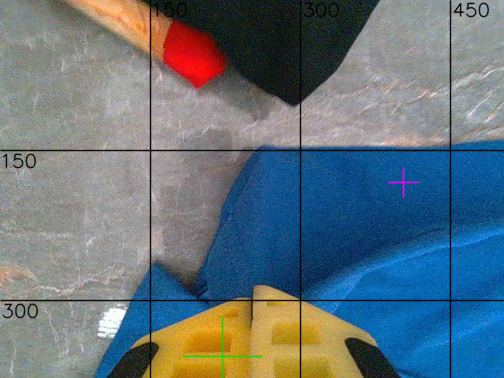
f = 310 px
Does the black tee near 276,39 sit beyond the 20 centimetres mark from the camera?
No.
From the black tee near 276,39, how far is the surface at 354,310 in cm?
Roughly 16.2 centimetres.
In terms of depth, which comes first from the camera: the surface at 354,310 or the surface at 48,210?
The surface at 48,210.
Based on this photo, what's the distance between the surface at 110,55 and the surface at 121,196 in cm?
Roughly 7.4 centimetres.
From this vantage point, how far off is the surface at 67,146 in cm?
Roughly 16.3 centimetres.
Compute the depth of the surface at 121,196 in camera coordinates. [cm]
Roughly 17.0 centimetres.
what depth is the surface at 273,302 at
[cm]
Roughly 8.2 centimetres.
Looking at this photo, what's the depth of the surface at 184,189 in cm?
Roughly 17.5 centimetres.
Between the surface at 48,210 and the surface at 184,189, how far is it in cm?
Roughly 7.4 centimetres.
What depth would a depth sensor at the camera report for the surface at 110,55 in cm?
Roughly 16.0 centimetres.
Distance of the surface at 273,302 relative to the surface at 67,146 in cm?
Roughly 14.1 centimetres.
